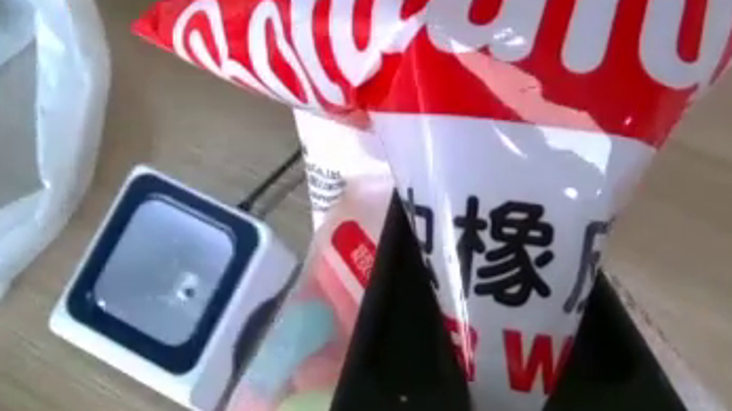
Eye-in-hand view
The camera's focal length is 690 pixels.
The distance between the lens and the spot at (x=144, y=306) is 38.0 centimetres.
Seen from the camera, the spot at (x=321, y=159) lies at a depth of 13.6 centimetres.
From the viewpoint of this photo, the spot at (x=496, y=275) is 6.9 centimetres away.
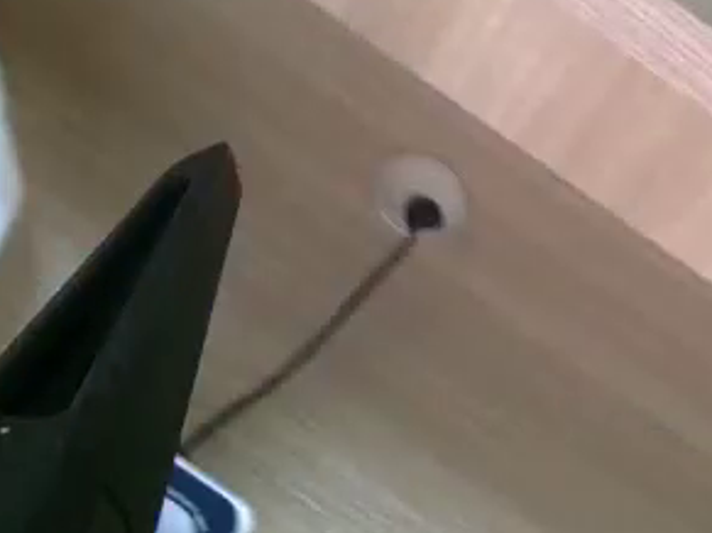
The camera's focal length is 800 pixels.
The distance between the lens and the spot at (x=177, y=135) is 47.7 centimetres.
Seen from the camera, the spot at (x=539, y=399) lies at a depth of 46.4 centimetres.
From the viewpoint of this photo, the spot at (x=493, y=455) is 44.2 centimetres away.
